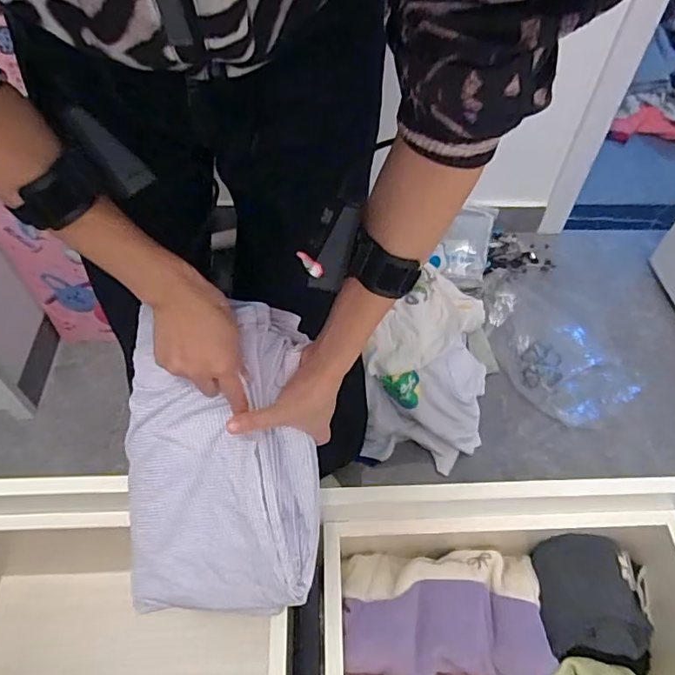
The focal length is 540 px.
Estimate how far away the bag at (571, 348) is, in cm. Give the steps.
Opposite edges: (493, 272), (604, 419)
Real size ≈ 41.1 cm
Size in pixels = √((604 - 493)² + (419 - 272)²) = 184 px
Depth = focal length · real size / size in pixels = 540 · 41.1 / 184 = 120.6 cm
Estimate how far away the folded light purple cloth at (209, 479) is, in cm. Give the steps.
Opposite edges: (233, 301), (246, 613)
Real size ≈ 31.1 cm
Size in pixels = √((246 - 233)² + (613 - 301)²) = 312 px
Depth = focal length · real size / size in pixels = 540 · 31.1 / 312 = 53.8 cm
